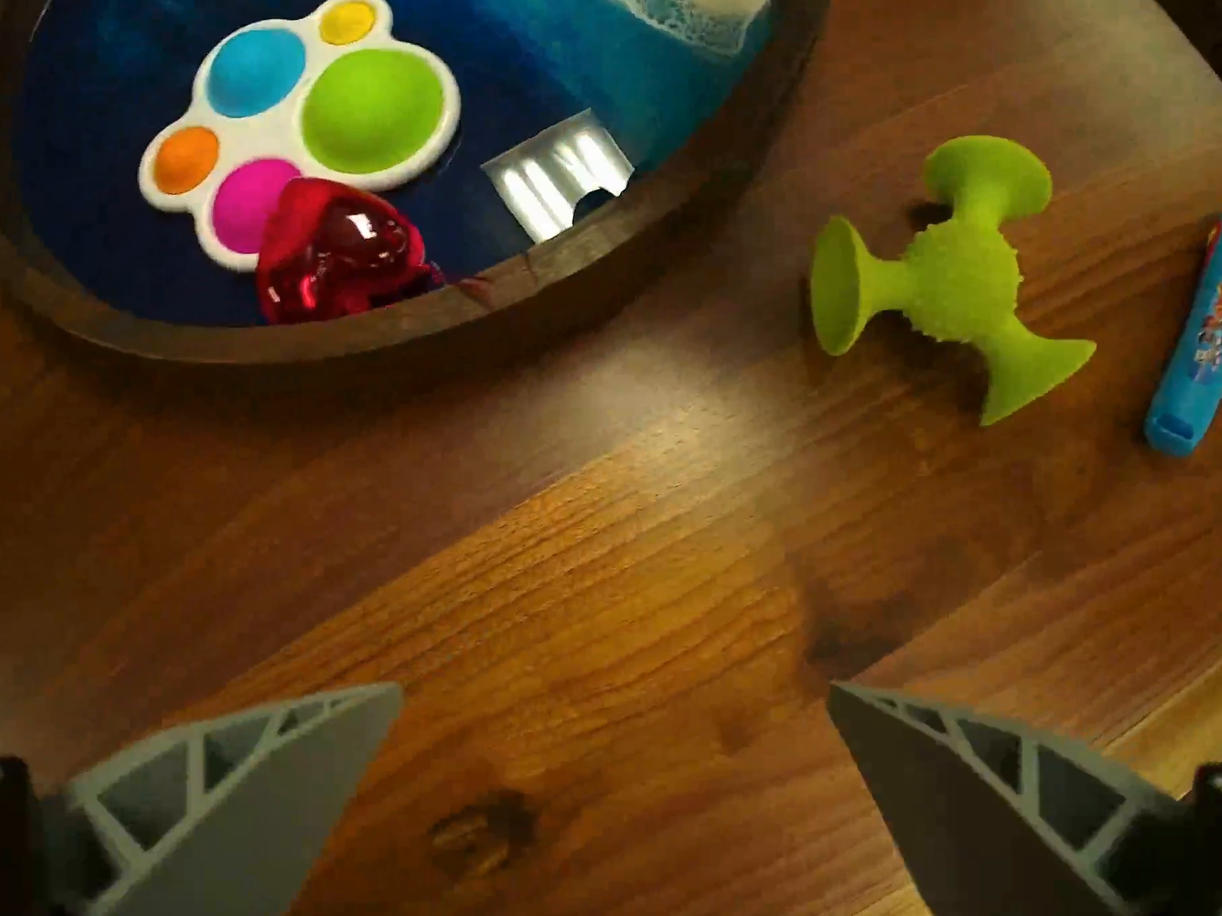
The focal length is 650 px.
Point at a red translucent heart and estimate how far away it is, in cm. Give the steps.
Location: (341, 252)
Endpoints: (258, 254), (421, 237)
Span in pixels = √((421 - 258)² + (254 - 237)²) = 164 px
Actual span ≈ 6.0 cm
Distance from the camera = focal length · actual span / span in pixels = 650 · 6.0 / 164 = 23.8 cm
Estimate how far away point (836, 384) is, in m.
0.262
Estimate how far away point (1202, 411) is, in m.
0.236
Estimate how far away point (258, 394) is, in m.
0.253
